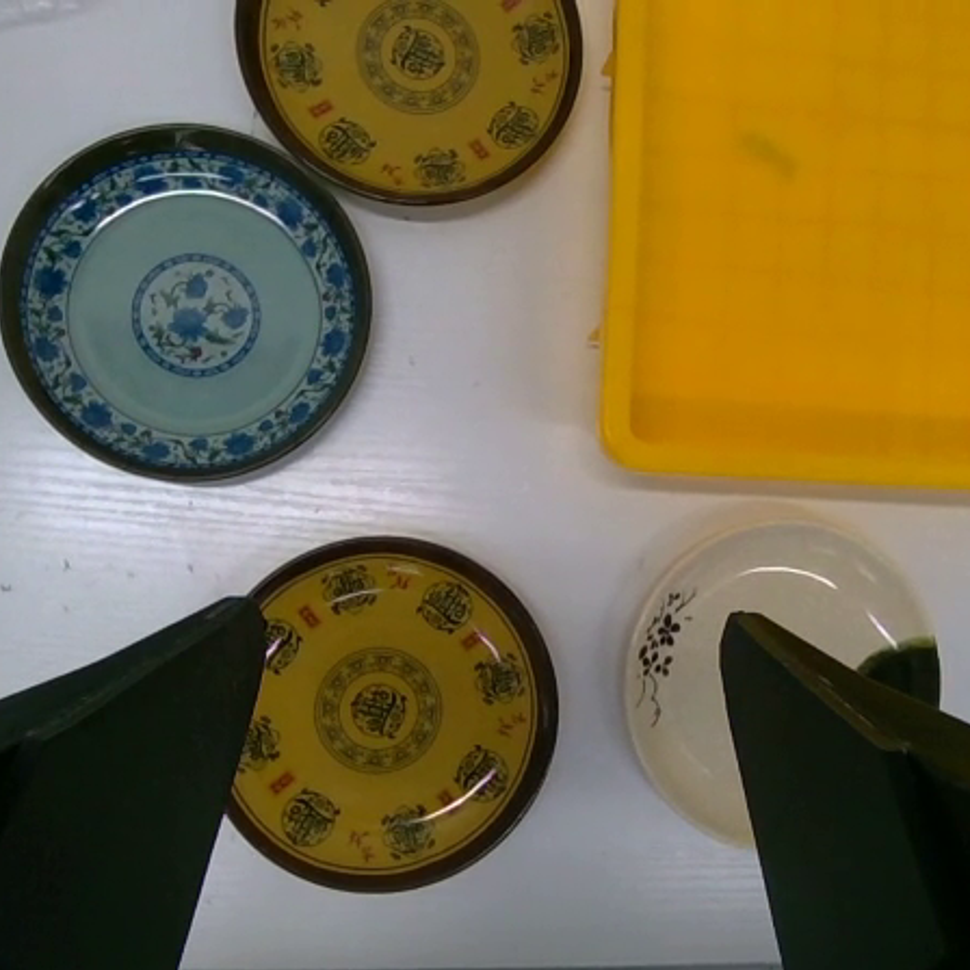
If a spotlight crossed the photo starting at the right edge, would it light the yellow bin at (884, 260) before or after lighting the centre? Before.
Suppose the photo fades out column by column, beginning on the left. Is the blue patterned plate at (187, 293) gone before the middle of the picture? Yes.
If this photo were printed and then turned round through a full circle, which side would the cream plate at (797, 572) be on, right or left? Right.
